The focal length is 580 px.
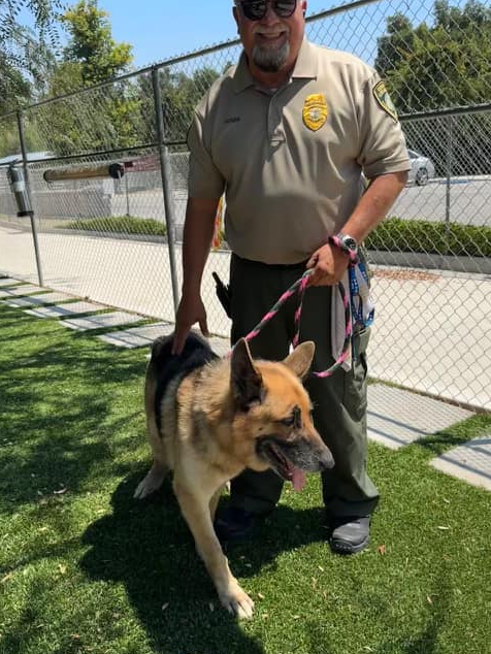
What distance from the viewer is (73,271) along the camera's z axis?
1202cm

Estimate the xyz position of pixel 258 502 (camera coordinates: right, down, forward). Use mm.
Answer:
(71, 960, 3200)

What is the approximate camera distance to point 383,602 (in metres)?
2.60

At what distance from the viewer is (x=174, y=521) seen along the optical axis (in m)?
3.28

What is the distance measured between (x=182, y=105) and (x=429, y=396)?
385 cm

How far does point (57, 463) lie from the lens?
4.01m

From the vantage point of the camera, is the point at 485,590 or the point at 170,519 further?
the point at 170,519

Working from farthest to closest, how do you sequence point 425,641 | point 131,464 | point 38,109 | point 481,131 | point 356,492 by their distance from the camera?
point 38,109 → point 481,131 → point 131,464 → point 356,492 → point 425,641

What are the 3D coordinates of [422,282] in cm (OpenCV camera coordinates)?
(290, -74, 944)

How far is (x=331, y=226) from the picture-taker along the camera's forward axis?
266cm

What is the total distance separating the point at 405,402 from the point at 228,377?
256 cm

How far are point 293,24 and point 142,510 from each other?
2672 millimetres

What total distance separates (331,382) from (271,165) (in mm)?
1068

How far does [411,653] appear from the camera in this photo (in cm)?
231

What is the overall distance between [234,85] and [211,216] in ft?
2.12

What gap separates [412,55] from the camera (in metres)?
4.15

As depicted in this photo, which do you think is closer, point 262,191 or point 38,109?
point 262,191

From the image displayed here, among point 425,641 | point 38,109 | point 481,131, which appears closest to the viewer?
point 425,641

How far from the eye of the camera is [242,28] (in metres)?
2.54

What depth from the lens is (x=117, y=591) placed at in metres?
2.76

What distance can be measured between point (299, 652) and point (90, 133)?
286 inches

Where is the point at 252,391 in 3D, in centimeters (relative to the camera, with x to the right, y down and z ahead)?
(3, 26, 233)

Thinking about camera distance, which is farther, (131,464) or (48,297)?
(48,297)
